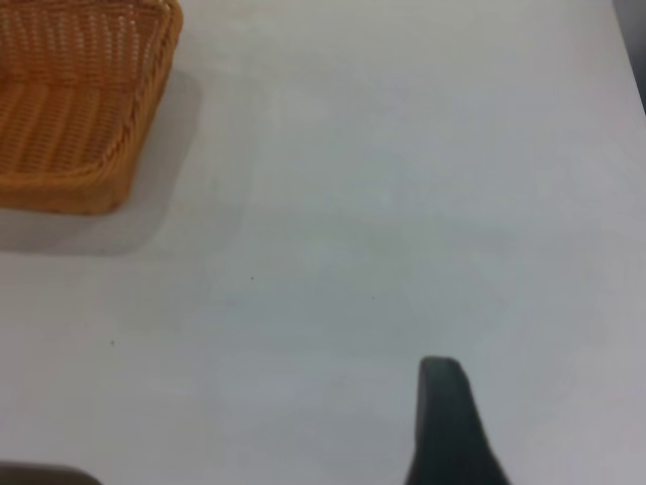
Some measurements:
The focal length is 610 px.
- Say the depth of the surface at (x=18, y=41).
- 52.7 cm.
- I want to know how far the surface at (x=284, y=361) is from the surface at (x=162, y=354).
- 8.7 cm.
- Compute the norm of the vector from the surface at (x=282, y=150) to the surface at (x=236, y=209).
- 7.3 cm.
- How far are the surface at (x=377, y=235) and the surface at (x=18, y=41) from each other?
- 34.6 cm.
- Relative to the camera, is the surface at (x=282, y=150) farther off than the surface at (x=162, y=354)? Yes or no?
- Yes.
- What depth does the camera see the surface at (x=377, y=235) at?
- 49.7 cm.
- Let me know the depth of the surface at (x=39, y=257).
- 47.6 cm.
